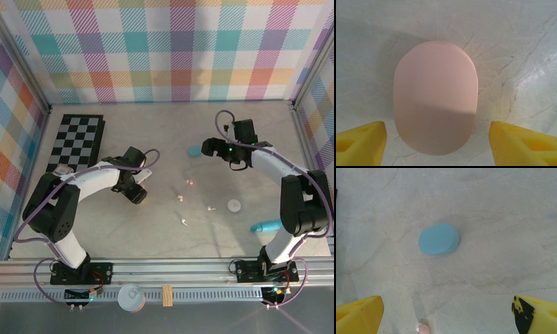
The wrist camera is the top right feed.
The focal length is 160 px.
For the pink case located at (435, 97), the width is 3.9 cm.
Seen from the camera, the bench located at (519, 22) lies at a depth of 8.4 cm.
